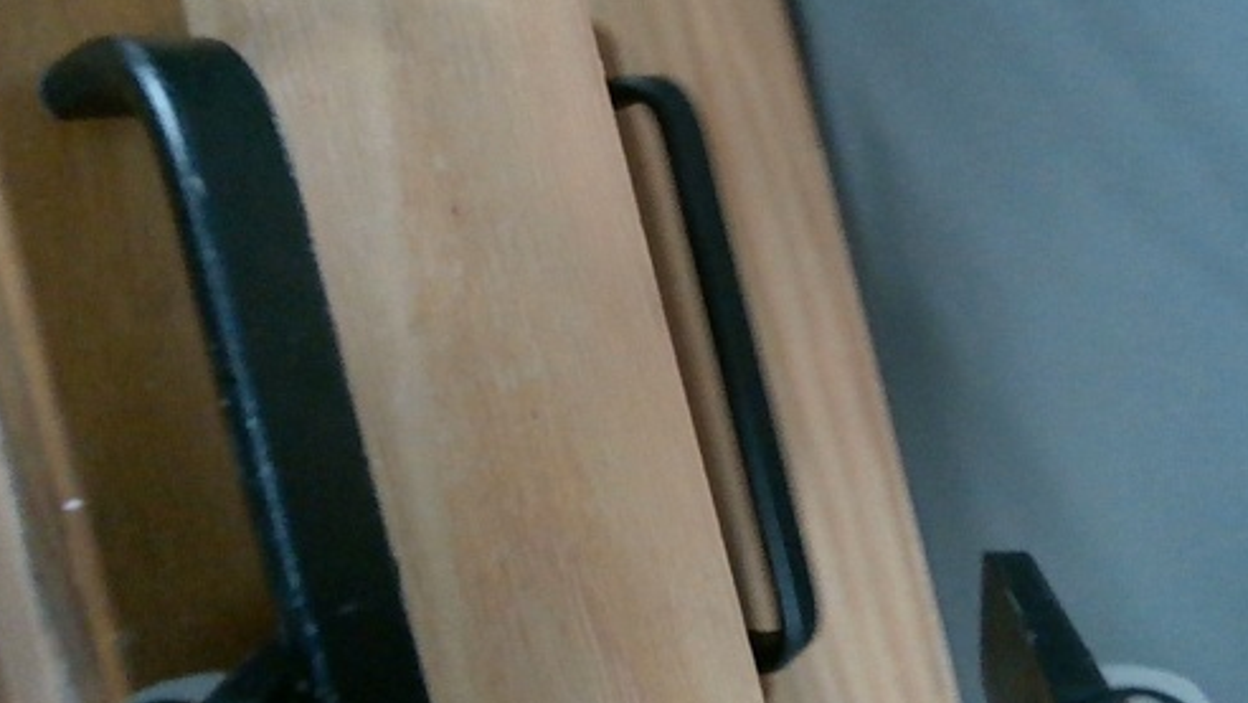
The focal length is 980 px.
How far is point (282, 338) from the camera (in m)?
0.106
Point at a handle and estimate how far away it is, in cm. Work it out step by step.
Pixel: (658, 95)
Edge pixels: (647, 77), (795, 655)
Size in the image = √((795 - 647)² + (655 - 77)²) = 597 px
Physical size ≈ 16.5 cm
Depth = focal length · physical size / size in the image = 980 · 16.5 / 597 = 27.1 cm
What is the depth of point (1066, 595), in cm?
36.1
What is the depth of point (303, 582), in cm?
10.2
